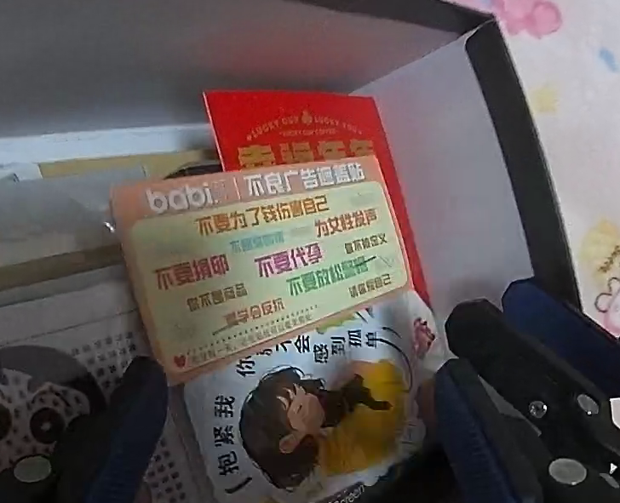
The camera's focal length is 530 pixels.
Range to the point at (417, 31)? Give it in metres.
Approximately 0.163 m.

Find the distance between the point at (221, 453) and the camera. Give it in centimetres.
Approximately 13.4 cm.

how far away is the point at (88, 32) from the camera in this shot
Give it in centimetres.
Approximately 10.1 cm.

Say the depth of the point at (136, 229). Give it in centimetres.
Approximately 13.1 cm.

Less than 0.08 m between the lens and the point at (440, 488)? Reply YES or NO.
NO.

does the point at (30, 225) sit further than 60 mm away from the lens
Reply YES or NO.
YES.

